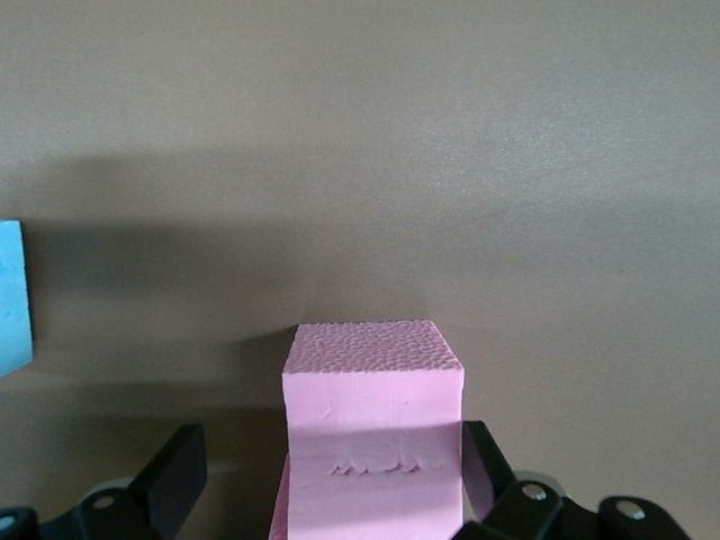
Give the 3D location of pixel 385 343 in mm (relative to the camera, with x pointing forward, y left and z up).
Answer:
(166, -9, -27)

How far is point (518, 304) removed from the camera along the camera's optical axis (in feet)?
0.653

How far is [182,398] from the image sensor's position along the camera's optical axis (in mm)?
200

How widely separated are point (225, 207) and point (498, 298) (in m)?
0.128

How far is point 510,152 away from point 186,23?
0.478 ft

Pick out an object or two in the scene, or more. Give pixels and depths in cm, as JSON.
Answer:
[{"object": "pink cube", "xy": [371, 434], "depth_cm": 14.0}]

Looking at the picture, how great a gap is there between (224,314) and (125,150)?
0.081m

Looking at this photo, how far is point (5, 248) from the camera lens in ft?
0.583

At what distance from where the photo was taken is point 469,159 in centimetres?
18.8

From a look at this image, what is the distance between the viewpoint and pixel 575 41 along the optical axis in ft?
0.599

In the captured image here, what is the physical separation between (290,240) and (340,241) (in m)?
0.022

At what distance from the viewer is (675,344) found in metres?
0.205

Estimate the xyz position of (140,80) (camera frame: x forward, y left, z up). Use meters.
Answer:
(0.179, 0.092, 0.079)

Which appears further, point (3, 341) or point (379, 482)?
point (3, 341)

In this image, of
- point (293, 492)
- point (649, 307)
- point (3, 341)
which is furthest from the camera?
point (649, 307)

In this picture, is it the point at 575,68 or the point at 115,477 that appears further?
the point at 115,477

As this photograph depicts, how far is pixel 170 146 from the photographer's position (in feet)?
0.601

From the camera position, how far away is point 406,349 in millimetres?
158
